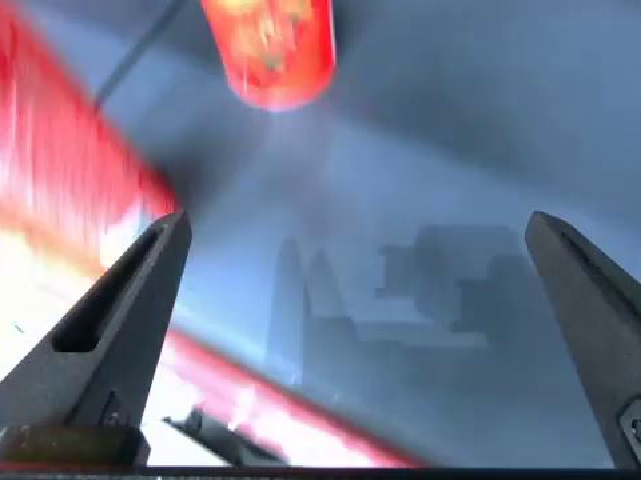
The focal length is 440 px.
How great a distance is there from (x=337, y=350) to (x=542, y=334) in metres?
0.090

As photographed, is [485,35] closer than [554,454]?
No

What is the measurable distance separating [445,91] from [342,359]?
0.157 meters

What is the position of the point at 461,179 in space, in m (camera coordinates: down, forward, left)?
(-0.031, 0.224, -0.072)

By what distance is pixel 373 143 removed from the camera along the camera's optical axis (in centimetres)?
23.4

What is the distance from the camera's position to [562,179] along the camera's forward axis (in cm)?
22.1

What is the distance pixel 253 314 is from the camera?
202 millimetres

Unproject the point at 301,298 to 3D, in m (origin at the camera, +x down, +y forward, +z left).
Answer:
(0.027, 0.203, 0.009)

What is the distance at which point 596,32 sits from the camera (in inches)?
10.13

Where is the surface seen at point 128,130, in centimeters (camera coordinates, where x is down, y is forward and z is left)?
(-6.1, 24.6, 10.6)

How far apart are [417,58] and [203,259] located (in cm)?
16.6

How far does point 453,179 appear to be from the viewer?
22.4 cm

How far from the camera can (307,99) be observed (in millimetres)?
246

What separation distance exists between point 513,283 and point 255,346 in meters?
0.120

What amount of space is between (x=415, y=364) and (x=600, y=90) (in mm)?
185

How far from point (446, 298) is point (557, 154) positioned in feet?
0.329

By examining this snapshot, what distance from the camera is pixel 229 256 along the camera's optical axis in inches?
8.40

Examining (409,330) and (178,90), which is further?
(178,90)

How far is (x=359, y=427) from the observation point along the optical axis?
0.182 meters

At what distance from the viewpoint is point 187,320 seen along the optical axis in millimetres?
202

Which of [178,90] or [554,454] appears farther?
[178,90]
